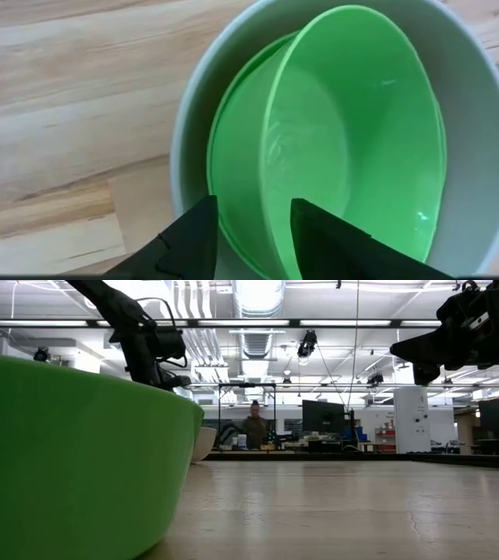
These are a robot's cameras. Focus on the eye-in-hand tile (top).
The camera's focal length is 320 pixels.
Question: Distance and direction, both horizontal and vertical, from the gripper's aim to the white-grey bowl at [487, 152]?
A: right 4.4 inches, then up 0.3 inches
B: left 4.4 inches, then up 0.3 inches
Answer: A

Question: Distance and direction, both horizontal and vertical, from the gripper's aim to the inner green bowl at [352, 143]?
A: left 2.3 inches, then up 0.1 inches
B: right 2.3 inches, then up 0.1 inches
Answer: B

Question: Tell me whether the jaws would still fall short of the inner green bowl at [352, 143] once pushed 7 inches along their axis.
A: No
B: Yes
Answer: A

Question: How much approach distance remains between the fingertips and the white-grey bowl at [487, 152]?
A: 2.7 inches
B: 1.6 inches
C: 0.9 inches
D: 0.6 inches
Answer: B

